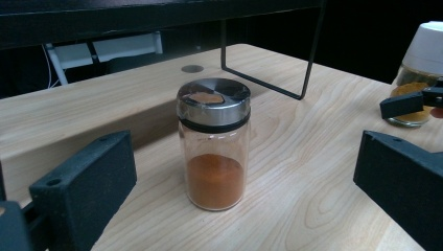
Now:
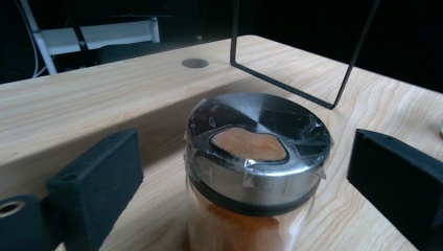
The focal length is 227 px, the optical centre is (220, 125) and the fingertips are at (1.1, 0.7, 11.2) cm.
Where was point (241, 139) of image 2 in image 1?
[203, 96]
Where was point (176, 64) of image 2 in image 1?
[176, 70]
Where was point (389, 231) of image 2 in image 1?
[322, 174]
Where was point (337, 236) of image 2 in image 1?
[286, 178]
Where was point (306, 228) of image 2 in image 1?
[266, 173]
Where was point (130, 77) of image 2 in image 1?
[139, 81]
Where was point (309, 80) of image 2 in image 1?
[286, 78]
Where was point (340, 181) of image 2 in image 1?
[295, 147]
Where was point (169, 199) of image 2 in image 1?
[172, 159]
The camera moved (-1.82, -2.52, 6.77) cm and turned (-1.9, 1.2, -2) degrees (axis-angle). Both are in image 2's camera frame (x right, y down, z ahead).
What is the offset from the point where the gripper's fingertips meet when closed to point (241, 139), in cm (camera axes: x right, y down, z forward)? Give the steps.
In image 1: (203, 96)
Lens distortion: small
Corrected for the turn = (203, 96) rotated by (1.9, -1.2, 2) degrees = (199, 88)
Shift in y = 88 - 139 = -51 px
Pixels from centre = 88 - 125 = -37 px
Depth = (focal length · move down - pixels from centre · move ahead) / shift = (227 · (-2.52) - (-37) · 6.77) / (-51) = (-572.04 - (-250.49)) / (-51) = -321.55 / (-51) = 6.3 cm
Right of the camera = (x - centre x) · depth / focal length = (241 - 220) · 6.3 / 227 = 0.6 cm
Down from the camera = (y - centre y) · depth / focal length = (139 - 125) · 6.3 / 227 = 0.4 cm
From the fingertips = (right, down, depth) - fingertips = (0.6, 0.4, 6.3) - (1.1, 0.7, 11.2) = (-0.5, -0.3, -4.9) cm
Between the fingers? no
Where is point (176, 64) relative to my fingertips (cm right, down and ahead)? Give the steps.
In image 1: (176, 70)
Lens distortion: small
Corrected for the turn = (176, 70) rotated by (1.9, -1.2, 2) degrees = (173, 60)
Shift in y = 60 - 64 = -4 px, too small to triangulate
Estimated depth ≈ 34.0 cm
Right of the camera = (x - centre x) · depth / focal length = (176 - 220) · 34.0 / 227 = -6.6 cm
Down from the camera = (y - centre y) · depth / focal length = (64 - 125) · 34.0 / 227 = -9.1 cm
From the fingertips = (right, down, depth) - fingertips = (-6.6, -9.1, 34.0) - (1.1, 0.7, 11.2) = (-7.7, -9.8, 22.8) cm
Between the fingers? no
